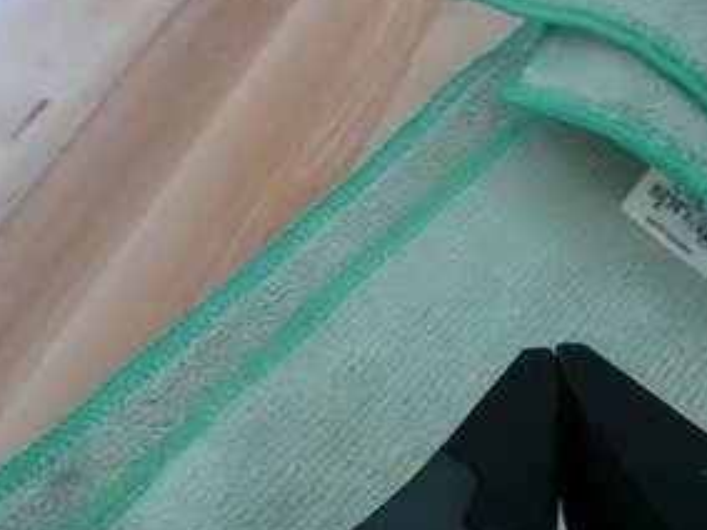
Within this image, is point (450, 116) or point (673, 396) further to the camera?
point (450, 116)

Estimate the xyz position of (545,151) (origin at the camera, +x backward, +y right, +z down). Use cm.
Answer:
(-19.2, 4.7, -2.8)

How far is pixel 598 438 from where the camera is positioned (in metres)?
0.077

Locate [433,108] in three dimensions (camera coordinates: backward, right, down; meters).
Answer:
(-0.206, 0.021, -0.040)

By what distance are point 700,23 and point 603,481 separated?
0.383 feet

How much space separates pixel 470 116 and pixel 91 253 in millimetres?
97

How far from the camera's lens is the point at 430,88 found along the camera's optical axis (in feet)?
0.699

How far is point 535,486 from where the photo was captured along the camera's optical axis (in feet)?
0.216

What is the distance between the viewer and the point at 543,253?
17.6cm

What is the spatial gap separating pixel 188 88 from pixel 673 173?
135 millimetres

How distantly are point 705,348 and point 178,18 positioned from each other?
17.7cm

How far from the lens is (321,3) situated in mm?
241

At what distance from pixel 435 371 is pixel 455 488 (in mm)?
99

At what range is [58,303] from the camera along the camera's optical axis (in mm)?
193

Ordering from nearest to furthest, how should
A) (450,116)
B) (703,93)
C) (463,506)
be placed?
1. (463,506)
2. (703,93)
3. (450,116)

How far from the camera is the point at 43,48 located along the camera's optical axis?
24.9 cm

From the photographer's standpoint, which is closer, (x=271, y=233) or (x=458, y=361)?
(x=458, y=361)

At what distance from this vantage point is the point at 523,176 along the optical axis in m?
0.189

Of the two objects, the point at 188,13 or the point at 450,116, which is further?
the point at 188,13

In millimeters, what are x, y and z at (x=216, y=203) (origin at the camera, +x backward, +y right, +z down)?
(-202, -32, -15)

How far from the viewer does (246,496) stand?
15.7cm

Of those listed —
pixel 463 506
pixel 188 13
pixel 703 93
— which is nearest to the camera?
pixel 463 506

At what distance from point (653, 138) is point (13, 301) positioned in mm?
145
